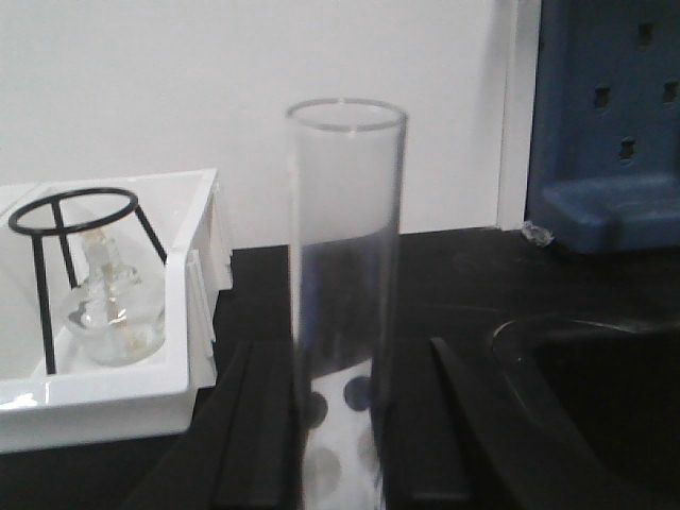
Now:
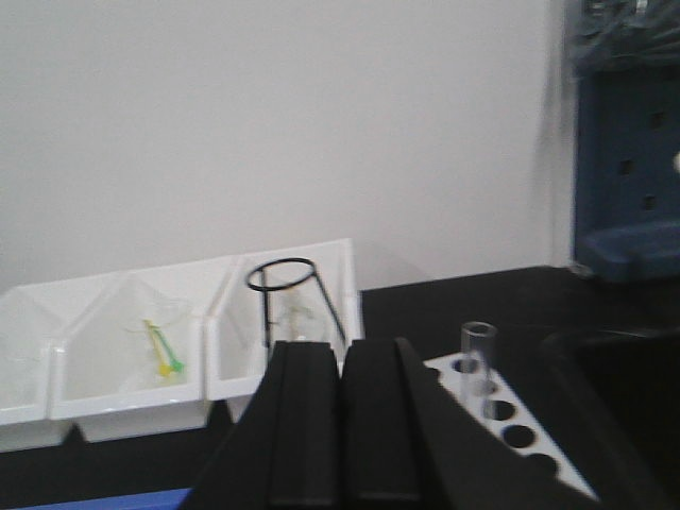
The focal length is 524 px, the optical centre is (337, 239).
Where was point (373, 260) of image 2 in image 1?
[260, 209]
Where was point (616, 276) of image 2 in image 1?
[586, 243]
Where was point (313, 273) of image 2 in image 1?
[136, 211]
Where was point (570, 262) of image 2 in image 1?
[522, 223]
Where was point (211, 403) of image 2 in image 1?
out of view
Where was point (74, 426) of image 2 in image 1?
out of view
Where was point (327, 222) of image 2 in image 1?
[193, 148]
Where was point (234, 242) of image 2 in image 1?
[49, 169]
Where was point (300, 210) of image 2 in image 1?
[151, 127]
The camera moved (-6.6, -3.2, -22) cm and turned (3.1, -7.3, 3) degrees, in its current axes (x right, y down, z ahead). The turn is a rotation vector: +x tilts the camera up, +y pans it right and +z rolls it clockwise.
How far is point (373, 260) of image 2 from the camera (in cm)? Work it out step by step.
Same point in image 1: (260, 209)
Lens distortion: small
Corrected for the turn = (260, 209) rotated by (-3.1, 7.3, -3) degrees = (327, 240)
Disparity in x = 327 - 373 = -46 px
Pixels from centre = 327 - 337 = -10 px
Depth = (focal length * move right - pixels from centre * move ahead) / disparity = (524 * (-6.6) - (-10) * (-22)) / (-46) = (-3458.4 - 220) / (-46) = -3678.4 / (-46) = 80.0 cm
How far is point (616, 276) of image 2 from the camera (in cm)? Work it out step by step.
Same point in image 1: (586, 243)
Lens distortion: small
Corrected for the turn = (586, 243) rotated by (-3.1, 7.3, -3) degrees = (675, 257)
Disparity in x = 675 - 616 = 59 px
Pixels from centre = 675 - 337 = 338 px
Depth = (focal length * move right - pixels from centre * move ahead) / disparity = (524 * (-6.6) - 338 * (-22)) / 59 = (-3458.4 - (-7436)) / 59 = 3977.6 / 59 = 67.4 cm
